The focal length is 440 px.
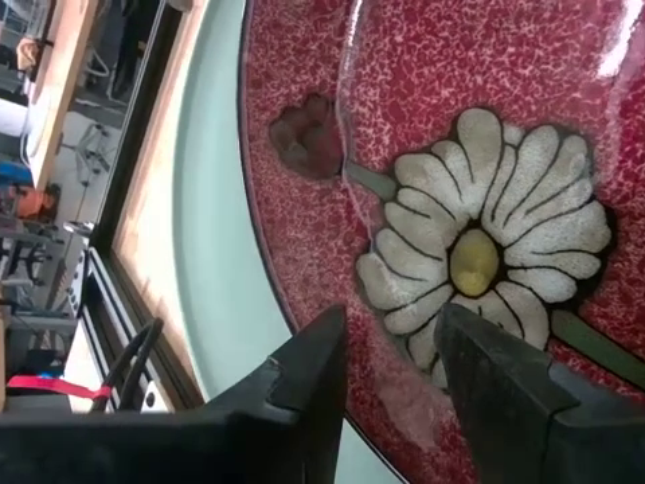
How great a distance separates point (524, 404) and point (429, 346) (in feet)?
0.149

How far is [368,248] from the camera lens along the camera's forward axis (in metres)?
0.118

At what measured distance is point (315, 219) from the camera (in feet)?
0.406

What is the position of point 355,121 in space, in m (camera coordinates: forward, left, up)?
(0.121, -0.009, 0.033)

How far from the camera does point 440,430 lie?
105 millimetres

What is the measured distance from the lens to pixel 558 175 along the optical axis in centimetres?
9.3

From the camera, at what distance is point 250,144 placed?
0.421 feet

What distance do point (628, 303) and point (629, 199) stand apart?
21 millimetres

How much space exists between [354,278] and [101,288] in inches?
15.55

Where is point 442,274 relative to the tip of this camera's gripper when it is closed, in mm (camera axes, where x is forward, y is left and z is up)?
(-1, -11, 12)

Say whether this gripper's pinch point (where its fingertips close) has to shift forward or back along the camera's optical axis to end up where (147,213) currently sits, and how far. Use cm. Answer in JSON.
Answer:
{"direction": "forward", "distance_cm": 32.0}

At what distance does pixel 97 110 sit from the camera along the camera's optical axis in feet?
6.477

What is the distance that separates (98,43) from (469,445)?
2402 mm

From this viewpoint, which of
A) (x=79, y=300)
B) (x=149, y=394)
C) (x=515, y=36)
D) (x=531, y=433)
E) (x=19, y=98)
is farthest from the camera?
(x=19, y=98)

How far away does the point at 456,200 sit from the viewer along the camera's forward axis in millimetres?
106

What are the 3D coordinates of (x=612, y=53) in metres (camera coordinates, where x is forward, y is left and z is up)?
(0.090, -0.063, 0.041)

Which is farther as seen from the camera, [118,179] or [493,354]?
[118,179]

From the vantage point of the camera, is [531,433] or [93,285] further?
[93,285]

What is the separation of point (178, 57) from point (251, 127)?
0.392m

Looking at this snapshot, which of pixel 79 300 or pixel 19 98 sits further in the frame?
pixel 19 98

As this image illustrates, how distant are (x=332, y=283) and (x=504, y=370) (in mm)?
59

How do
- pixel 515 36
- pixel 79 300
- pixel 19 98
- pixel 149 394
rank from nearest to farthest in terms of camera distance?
1. pixel 515 36
2. pixel 149 394
3. pixel 79 300
4. pixel 19 98

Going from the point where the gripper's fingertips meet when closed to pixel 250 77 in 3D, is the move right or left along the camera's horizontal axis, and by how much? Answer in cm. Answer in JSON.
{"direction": "left", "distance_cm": 3.9}

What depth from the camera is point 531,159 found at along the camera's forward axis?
96 millimetres

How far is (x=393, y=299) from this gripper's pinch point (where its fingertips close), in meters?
0.007

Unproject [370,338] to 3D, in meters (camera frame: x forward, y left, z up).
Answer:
(0.114, -0.013, -0.025)

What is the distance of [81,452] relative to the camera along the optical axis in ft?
0.125
